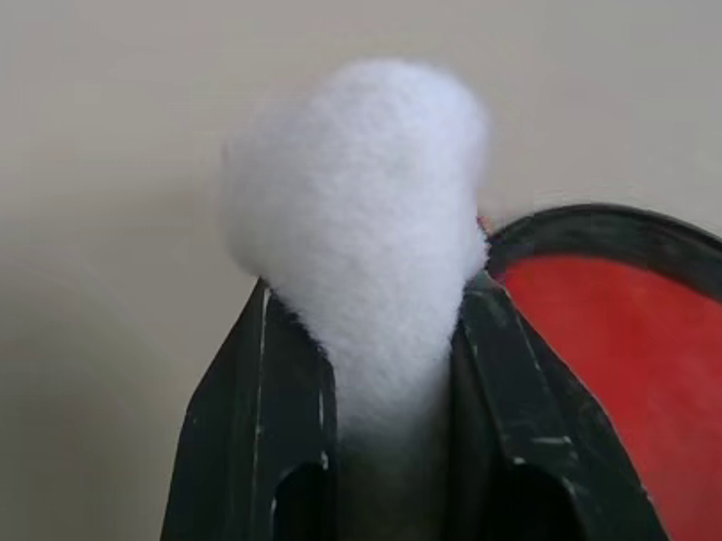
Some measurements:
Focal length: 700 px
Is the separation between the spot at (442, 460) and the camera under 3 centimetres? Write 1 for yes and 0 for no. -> 0
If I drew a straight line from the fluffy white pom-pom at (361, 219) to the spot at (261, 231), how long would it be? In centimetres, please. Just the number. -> 1.2
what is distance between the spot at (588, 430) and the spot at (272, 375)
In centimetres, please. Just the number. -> 2.9
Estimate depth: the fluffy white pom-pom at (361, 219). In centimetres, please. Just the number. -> 6.8
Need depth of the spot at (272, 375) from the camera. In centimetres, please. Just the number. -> 6.3
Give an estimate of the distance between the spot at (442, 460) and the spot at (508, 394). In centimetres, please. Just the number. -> 1.1
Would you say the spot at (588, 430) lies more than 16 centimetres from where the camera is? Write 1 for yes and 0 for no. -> 0
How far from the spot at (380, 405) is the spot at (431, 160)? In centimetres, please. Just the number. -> 2.5
